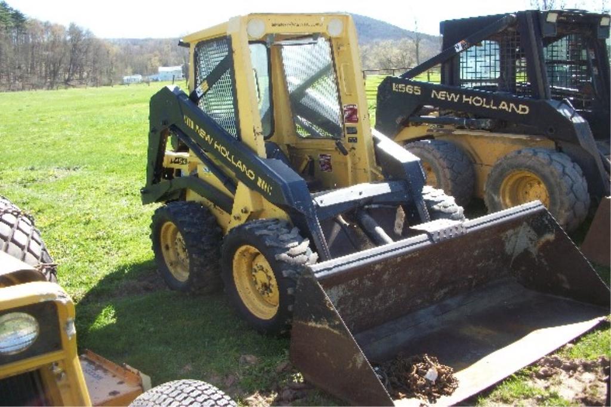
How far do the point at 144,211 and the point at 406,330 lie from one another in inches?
207

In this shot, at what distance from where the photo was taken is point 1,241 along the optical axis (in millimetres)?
3898

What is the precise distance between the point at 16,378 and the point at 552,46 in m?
6.93

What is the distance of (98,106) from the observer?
1385 inches

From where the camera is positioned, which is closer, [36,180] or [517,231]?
[517,231]

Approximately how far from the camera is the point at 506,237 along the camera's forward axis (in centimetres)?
511

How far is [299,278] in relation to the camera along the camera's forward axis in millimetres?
3893

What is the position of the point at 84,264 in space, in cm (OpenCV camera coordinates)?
(-224, 61, 684)

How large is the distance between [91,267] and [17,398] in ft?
14.7

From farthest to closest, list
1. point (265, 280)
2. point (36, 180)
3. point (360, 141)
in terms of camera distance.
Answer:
point (36, 180), point (360, 141), point (265, 280)

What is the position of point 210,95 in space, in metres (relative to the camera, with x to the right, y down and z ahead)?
(-0.79, -0.90, 5.63)

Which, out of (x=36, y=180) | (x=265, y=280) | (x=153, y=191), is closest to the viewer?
(x=265, y=280)

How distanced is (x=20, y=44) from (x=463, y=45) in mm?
81718

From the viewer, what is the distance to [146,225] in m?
8.24

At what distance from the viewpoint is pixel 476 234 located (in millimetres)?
4832

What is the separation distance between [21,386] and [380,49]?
61.5m

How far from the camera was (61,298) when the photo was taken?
225 cm

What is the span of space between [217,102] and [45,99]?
4404cm

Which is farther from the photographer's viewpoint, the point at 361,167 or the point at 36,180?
the point at 36,180

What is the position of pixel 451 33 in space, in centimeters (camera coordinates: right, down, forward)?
(176, -204, 813)

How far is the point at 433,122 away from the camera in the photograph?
8109 millimetres

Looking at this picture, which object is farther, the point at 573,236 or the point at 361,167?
the point at 573,236

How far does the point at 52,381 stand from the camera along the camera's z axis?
236cm
